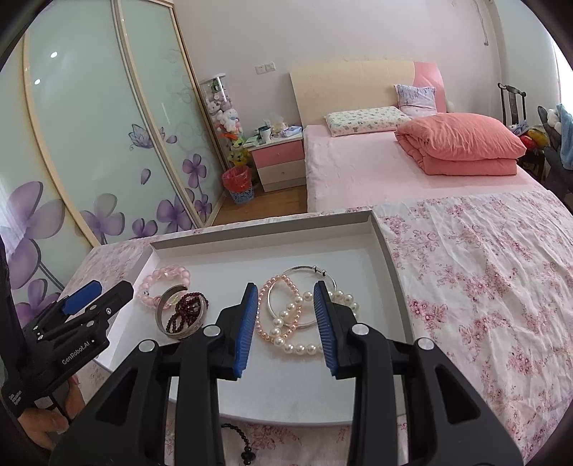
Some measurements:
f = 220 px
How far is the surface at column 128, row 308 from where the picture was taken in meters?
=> The surface at column 128, row 308 is at a depth of 0.2 m.
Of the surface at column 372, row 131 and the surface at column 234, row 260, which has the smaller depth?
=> Between the surface at column 372, row 131 and the surface at column 234, row 260, the one closer to the camera is the surface at column 234, row 260.
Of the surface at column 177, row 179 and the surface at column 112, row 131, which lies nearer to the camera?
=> Between the surface at column 177, row 179 and the surface at column 112, row 131, the one more in the foreground is the surface at column 112, row 131.
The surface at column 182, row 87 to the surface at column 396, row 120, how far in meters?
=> The direct distance between the surface at column 182, row 87 and the surface at column 396, row 120 works out to 1.8 m.
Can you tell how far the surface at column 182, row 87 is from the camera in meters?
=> The estimated depth of the surface at column 182, row 87 from the camera is 1.5 m.
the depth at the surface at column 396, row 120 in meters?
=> The camera sees the surface at column 396, row 120 at a depth of 1.3 m.
